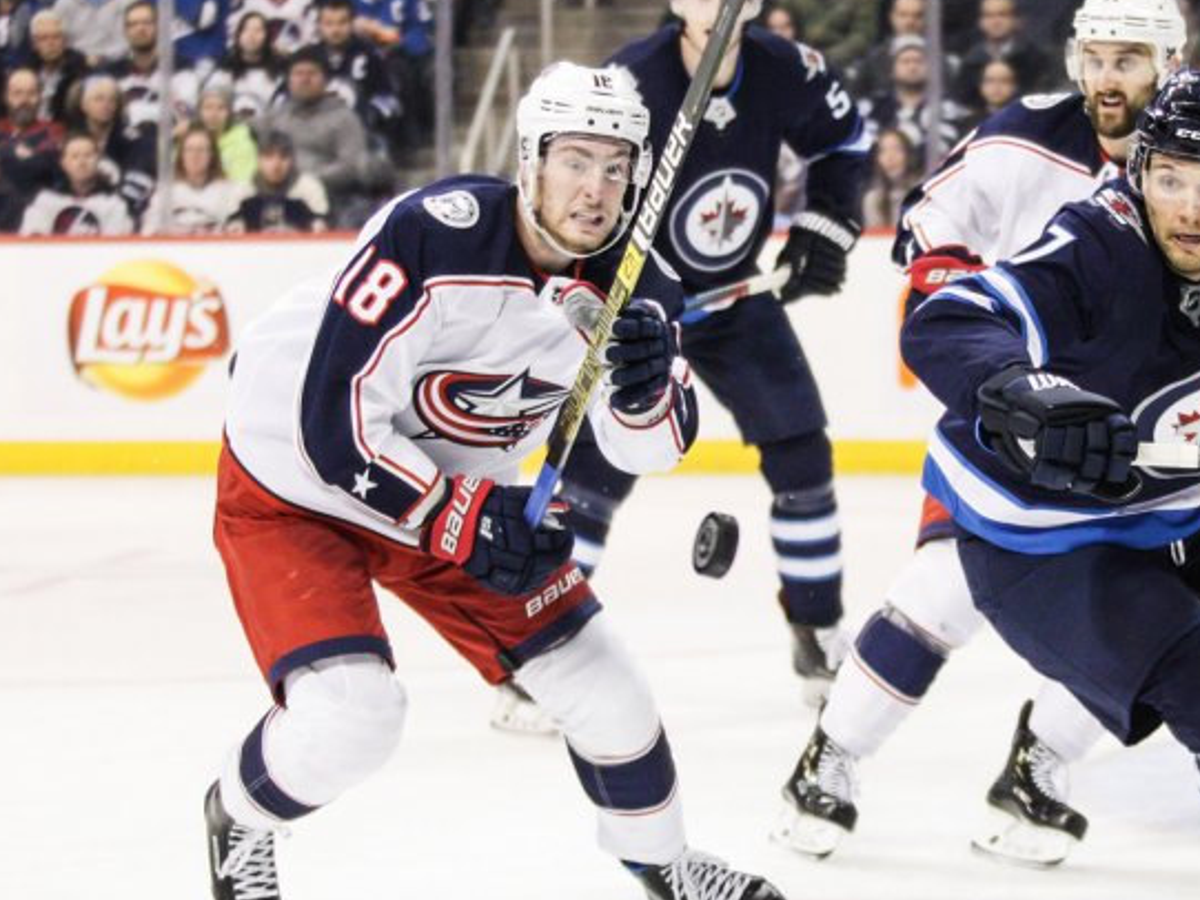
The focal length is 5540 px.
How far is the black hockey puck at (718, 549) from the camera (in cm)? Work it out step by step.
Opposite edges: (716, 511), (716, 580)
True size ≈ 8.3 cm
Size in pixels = 580 - 511 = 69 px
Depth = focal length · true size / size in pixels = 5540 · 8.3 / 69 = 666.4 cm
